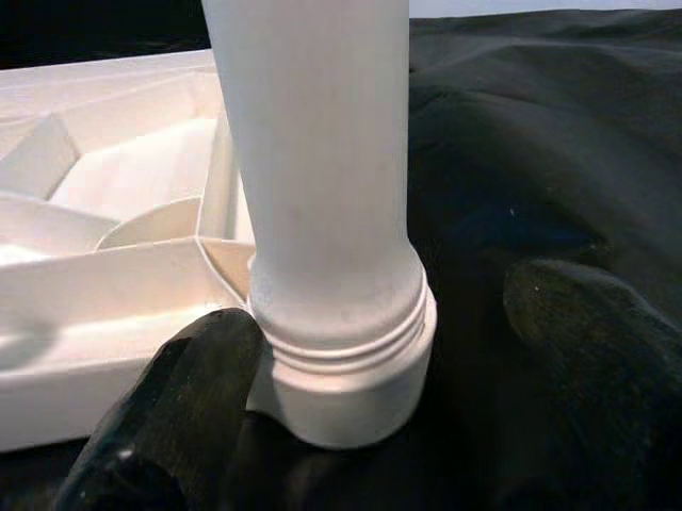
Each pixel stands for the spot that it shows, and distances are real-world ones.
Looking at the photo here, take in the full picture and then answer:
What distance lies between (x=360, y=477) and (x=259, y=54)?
97 millimetres

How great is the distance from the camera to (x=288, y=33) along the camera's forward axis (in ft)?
0.204

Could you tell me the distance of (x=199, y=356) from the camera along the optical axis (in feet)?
0.240

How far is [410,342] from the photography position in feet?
0.333

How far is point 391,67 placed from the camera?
69 mm

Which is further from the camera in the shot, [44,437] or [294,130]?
[44,437]

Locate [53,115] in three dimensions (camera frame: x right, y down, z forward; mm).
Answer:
(-191, -90, 285)

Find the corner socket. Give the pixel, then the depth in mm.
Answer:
(342, 374), 97 mm

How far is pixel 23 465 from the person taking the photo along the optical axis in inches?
4.26

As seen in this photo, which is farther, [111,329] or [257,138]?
[111,329]

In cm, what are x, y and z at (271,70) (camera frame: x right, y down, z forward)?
(-1.1, -2.7, 6.5)

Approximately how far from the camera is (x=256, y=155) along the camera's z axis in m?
0.074

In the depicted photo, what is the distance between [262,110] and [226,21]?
1.3 centimetres

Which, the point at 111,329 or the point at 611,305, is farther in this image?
the point at 111,329

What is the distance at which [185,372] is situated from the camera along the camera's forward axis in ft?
0.227

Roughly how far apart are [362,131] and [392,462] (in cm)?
8.3

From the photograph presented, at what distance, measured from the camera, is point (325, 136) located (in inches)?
2.79

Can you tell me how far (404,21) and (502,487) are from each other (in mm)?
100
